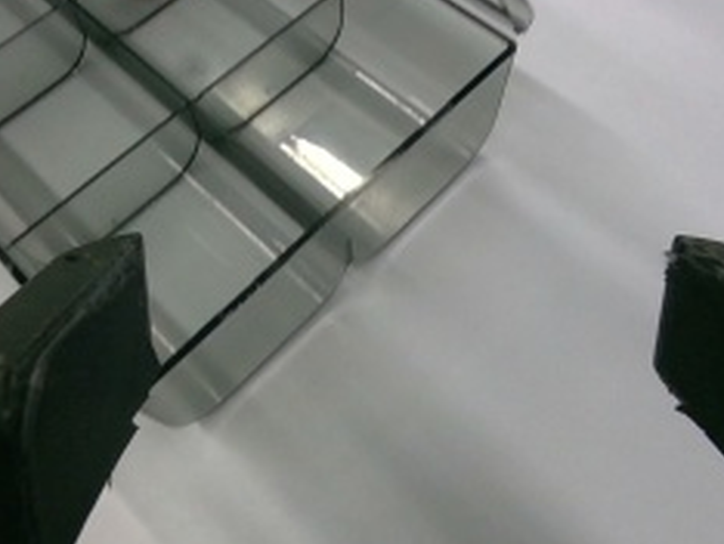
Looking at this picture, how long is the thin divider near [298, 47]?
56 mm
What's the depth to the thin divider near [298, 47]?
207 mm
